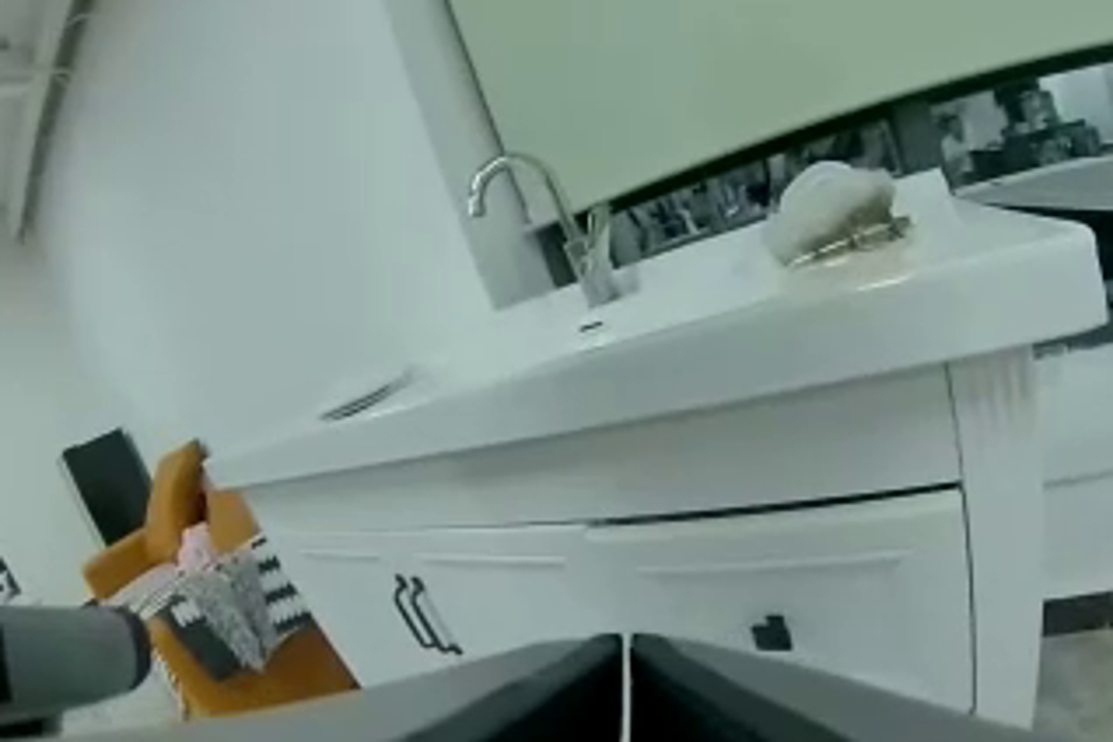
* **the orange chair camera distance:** 1041 mm.
